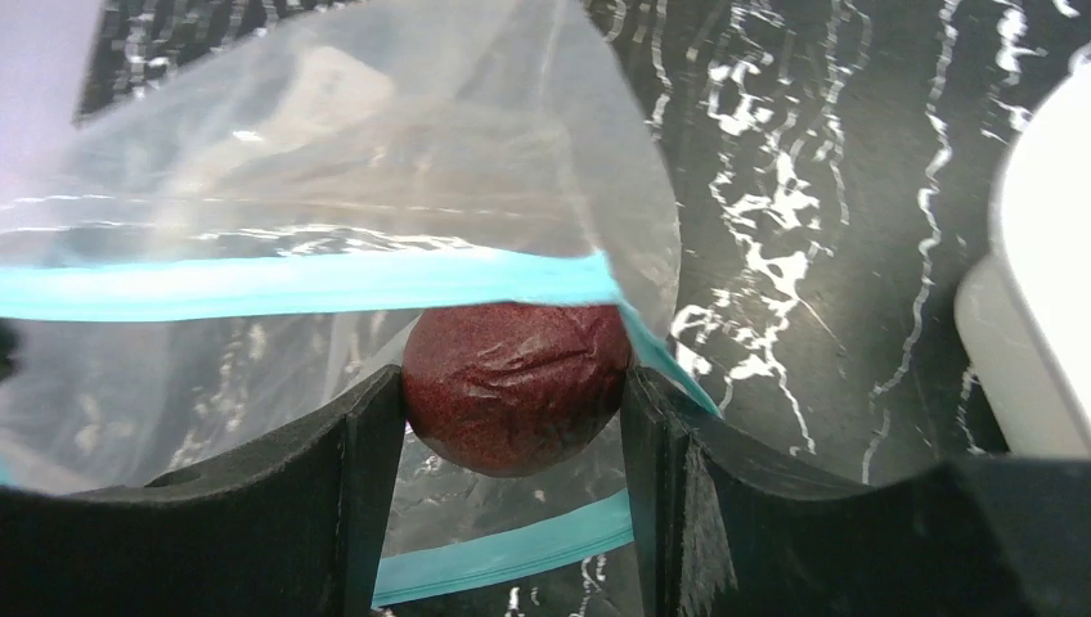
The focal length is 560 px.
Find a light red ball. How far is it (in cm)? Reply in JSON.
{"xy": [516, 379], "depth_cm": 12.4}
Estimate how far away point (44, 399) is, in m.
0.47
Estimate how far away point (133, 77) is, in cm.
47.3
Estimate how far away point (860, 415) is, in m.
0.25
